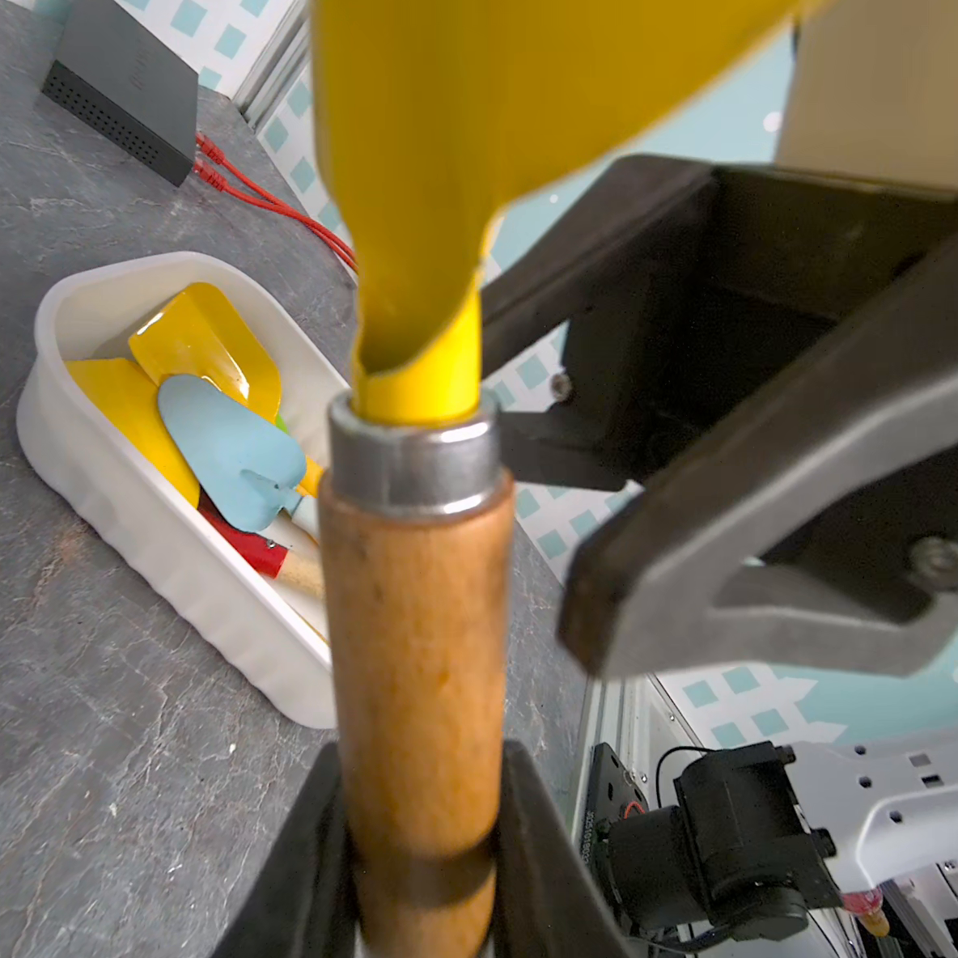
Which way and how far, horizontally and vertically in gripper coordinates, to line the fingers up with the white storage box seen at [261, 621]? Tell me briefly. Go 2.6 inches to the left and 2.8 inches down.
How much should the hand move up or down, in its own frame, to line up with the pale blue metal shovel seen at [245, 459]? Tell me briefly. It's 2.0 inches down in the gripper's frame.
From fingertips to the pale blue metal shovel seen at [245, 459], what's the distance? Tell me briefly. roughly 9.9 inches
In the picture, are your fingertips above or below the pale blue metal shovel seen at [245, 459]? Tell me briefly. In the picture, the fingertips are below the pale blue metal shovel seen at [245, 459].
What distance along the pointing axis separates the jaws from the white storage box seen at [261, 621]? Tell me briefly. About 4.6 inches.
